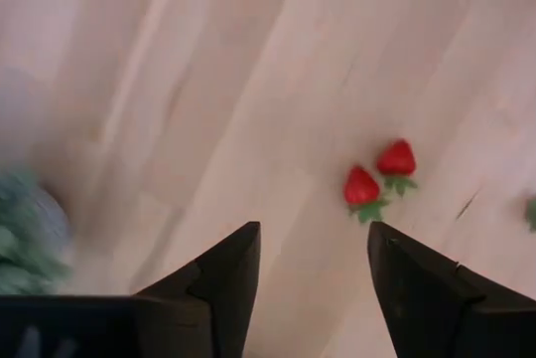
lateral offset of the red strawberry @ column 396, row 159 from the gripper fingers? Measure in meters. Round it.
right: 0.08 meters
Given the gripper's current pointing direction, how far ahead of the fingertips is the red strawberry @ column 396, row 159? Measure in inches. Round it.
6 inches
